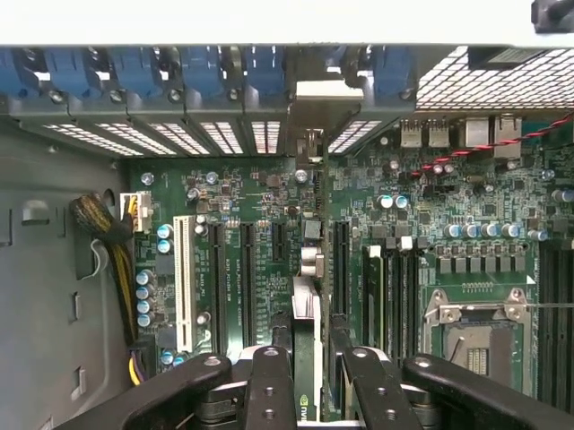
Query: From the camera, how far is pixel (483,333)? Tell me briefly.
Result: Close to 9.5 inches.
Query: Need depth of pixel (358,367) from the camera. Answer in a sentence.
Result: The camera is 3.9 inches from pixel (358,367).
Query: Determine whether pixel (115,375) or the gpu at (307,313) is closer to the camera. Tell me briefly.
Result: The gpu at (307,313), it seems.
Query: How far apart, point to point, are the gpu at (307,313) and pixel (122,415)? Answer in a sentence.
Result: That's roughly 3.0 inches.
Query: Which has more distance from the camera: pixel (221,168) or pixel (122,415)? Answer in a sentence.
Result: My answer is pixel (221,168).
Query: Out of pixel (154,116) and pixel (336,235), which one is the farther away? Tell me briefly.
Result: Farther: pixel (336,235)
